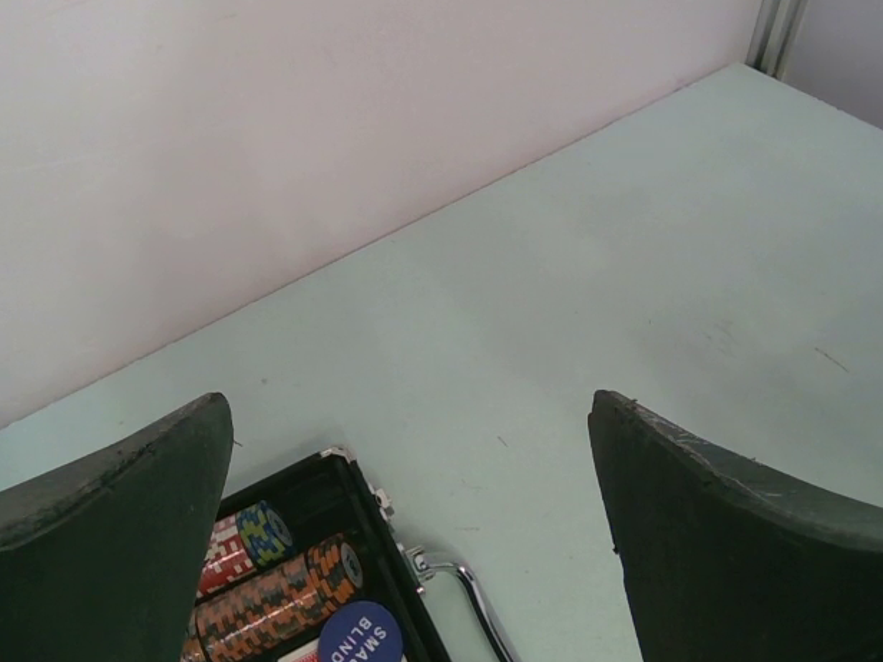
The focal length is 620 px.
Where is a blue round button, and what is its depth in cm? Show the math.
Pixel: (360, 635)
Edges: (320, 637), (402, 637)
Size in the image = 402 − 320 = 82 px
Real size ≈ 4.6 cm
Depth = focal length × real size / size in the image = 620 × 4.6 / 82 = 34.8 cm
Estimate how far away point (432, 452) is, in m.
0.43
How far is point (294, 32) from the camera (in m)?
0.42
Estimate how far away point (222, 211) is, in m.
0.49
